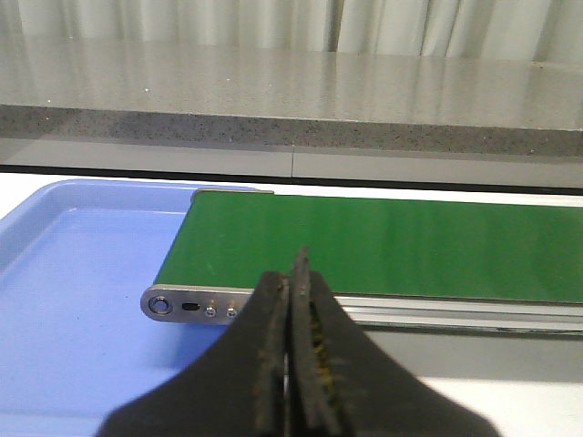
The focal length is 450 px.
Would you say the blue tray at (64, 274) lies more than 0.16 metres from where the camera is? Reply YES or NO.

YES

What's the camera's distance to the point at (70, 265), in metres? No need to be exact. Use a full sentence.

Seen from the camera, the point at (70, 265) lies at a depth of 0.42 metres.

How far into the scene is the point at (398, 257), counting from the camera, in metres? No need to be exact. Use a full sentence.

The estimated depth of the point at (398, 257) from the camera is 0.35 metres.

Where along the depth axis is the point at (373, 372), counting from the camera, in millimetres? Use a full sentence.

From where the picture was taken, the point at (373, 372) is about 72 millimetres away.

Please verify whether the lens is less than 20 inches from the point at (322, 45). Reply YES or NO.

NO

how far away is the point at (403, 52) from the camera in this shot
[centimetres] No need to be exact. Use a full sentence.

Along the camera's viewing axis, the point at (403, 52) is 112 centimetres out.

